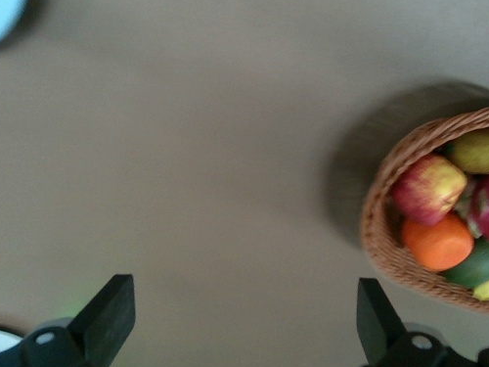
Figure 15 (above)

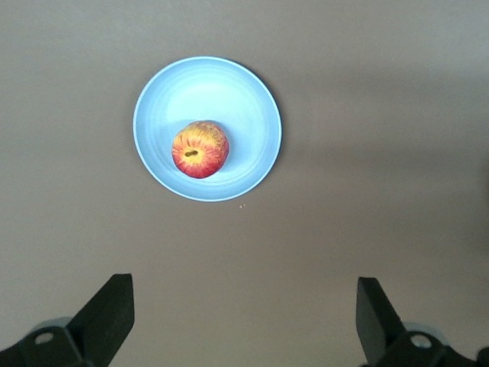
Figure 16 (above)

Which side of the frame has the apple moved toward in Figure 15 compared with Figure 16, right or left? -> right
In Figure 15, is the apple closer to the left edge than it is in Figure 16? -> no
